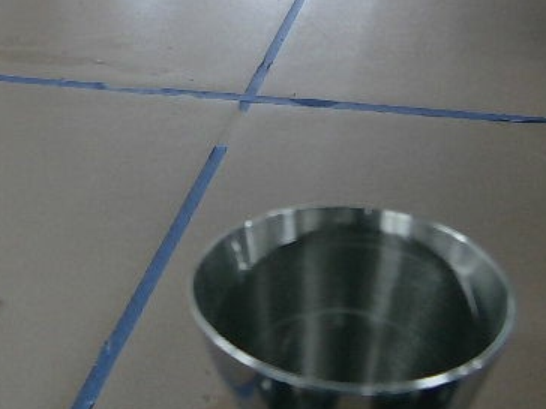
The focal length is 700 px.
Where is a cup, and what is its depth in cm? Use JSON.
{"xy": [356, 325], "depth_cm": 12.3}
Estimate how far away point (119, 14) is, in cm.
74.7
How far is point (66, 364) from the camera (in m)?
0.36
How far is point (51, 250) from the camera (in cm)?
43.7
